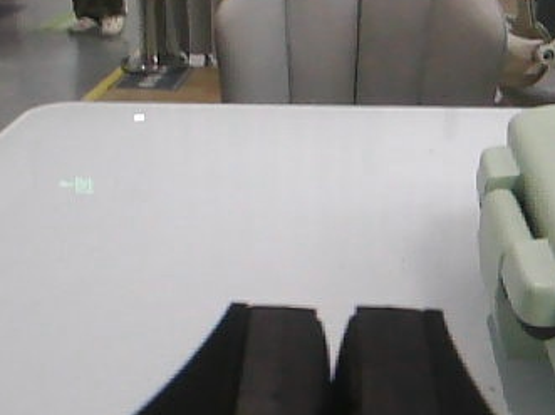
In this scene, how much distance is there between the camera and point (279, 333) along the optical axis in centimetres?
10.7

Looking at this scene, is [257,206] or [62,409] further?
[257,206]

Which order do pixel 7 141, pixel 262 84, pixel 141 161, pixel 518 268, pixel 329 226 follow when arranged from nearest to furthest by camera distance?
pixel 518 268 < pixel 329 226 < pixel 141 161 < pixel 7 141 < pixel 262 84

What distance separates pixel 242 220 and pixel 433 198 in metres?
0.160

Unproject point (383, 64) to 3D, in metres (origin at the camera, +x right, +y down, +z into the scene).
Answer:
(0.185, -0.252, 1.427)

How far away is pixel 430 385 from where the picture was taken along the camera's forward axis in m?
0.094

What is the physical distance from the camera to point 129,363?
1.546 ft

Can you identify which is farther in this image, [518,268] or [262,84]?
[262,84]

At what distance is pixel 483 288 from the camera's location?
1.749 ft

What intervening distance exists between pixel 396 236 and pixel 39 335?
0.259 metres

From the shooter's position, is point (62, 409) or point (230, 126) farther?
point (230, 126)

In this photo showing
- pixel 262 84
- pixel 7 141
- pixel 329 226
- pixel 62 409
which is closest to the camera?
pixel 62 409

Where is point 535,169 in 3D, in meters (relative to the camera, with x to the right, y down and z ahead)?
(0.148, -0.022, 0.463)

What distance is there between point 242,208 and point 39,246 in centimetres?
15.6

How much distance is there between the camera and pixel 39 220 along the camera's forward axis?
0.655 metres

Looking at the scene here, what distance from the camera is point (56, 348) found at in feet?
1.600

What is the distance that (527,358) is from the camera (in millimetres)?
450

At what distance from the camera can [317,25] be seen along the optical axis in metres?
1.424

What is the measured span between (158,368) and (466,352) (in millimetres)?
173

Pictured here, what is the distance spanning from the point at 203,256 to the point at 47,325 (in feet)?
0.395

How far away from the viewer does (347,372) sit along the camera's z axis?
0.099m

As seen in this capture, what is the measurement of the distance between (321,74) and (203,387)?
4.527ft

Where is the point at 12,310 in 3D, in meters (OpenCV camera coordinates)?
(-0.164, 0.064, 0.531)
